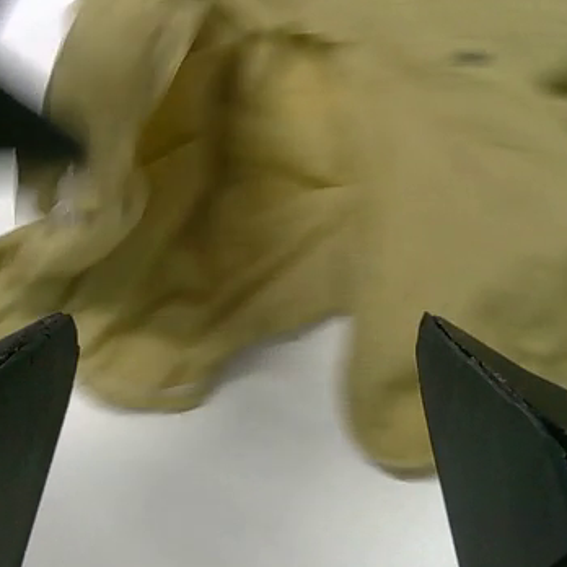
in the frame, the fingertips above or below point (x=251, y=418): above
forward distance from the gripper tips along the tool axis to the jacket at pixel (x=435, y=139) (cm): 20.1
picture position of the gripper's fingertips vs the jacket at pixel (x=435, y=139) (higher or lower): lower
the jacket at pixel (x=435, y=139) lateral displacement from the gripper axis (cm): right 9.7
